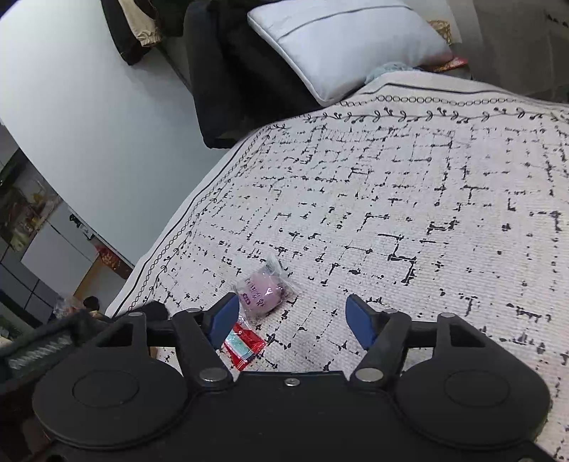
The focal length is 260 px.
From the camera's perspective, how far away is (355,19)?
1.239 feet

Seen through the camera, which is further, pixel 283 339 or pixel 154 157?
pixel 154 157

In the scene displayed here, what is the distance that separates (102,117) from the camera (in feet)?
3.213

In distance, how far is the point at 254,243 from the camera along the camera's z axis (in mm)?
297

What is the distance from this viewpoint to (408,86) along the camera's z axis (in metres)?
0.303

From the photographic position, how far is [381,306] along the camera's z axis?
6.77 inches

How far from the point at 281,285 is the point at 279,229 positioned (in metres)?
0.078

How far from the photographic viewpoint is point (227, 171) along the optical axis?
475mm

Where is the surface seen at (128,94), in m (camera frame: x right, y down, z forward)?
(-0.852, -0.725, 1.045)

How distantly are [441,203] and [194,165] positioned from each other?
1.445 metres

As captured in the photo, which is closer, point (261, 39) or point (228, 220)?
point (228, 220)

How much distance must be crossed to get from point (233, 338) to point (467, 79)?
1.934ft

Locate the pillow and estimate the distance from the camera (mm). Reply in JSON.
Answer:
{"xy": [341, 46], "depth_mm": 375}

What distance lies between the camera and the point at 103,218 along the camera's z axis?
3.555ft

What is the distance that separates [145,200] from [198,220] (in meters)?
1.051

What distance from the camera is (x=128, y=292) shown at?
1.316ft

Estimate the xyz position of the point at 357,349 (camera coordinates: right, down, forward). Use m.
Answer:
(0.044, 0.077, 0.161)
